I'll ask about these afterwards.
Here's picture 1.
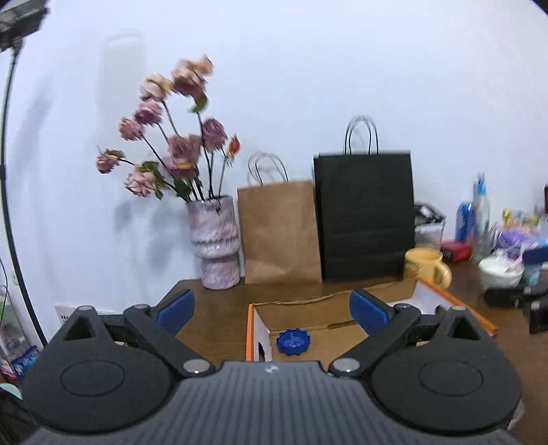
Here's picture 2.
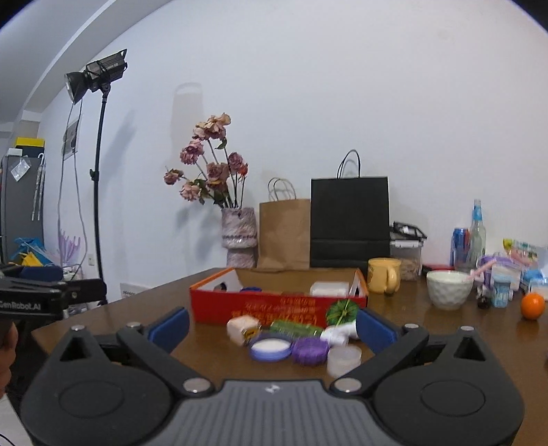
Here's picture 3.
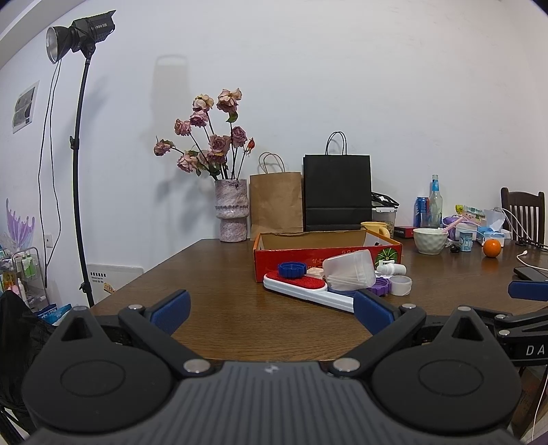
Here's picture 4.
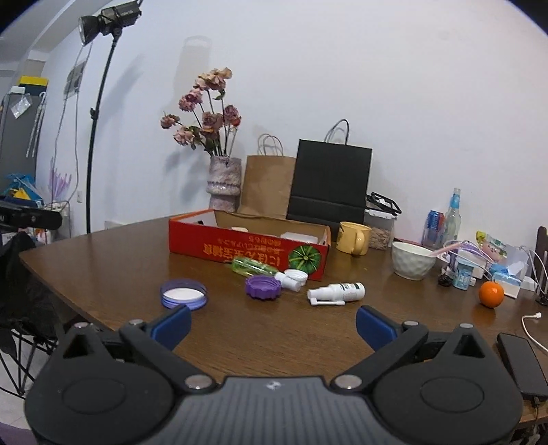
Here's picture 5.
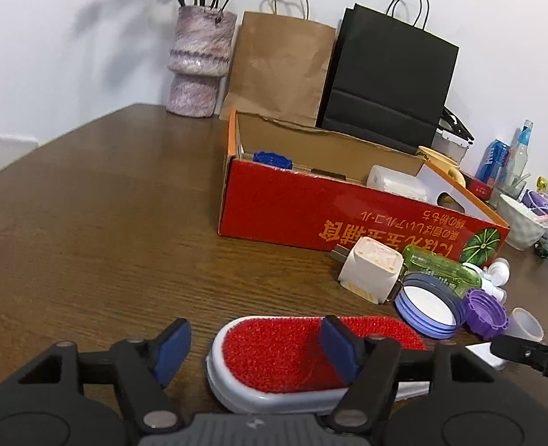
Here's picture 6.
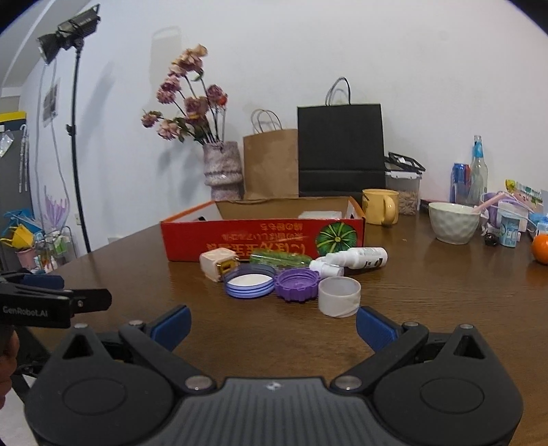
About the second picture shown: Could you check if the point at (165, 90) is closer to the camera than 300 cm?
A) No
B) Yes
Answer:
B)
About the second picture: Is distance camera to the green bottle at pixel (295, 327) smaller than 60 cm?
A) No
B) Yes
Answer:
B)
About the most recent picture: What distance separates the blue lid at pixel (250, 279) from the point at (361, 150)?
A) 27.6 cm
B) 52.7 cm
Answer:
B)
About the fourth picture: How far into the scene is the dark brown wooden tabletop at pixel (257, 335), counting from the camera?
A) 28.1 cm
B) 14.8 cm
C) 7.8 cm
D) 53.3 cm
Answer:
A)
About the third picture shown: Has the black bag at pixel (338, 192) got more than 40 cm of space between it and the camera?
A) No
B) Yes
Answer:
B)
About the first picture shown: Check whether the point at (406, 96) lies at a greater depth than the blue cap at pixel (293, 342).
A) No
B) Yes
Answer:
B)
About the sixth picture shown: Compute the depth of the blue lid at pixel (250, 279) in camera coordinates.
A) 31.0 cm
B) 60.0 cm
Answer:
A)
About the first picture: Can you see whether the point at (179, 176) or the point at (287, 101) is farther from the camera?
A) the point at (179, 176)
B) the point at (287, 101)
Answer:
B)
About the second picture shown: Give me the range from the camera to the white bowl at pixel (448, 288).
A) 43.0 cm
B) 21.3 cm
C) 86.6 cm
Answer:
A)
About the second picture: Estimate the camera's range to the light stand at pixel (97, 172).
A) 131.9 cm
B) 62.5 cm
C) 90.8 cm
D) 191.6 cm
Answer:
C)
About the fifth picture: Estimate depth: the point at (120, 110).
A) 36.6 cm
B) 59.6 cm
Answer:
B)
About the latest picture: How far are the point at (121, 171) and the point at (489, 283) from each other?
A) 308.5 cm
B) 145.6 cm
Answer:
B)
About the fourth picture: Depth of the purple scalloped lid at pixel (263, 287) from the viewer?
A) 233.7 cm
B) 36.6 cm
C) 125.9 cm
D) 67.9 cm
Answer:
B)
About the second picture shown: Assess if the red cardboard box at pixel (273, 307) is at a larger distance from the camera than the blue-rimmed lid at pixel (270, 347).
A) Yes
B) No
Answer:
A)
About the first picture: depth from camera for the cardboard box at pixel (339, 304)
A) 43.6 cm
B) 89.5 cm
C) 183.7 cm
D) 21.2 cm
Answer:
A)
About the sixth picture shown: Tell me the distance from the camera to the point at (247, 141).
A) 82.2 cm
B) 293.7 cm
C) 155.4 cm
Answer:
A)
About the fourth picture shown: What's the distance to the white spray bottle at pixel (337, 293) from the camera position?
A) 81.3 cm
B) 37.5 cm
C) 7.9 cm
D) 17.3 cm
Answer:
B)
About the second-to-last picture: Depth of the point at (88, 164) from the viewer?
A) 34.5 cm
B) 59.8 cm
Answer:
A)
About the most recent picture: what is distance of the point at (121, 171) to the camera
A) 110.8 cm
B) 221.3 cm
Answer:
A)
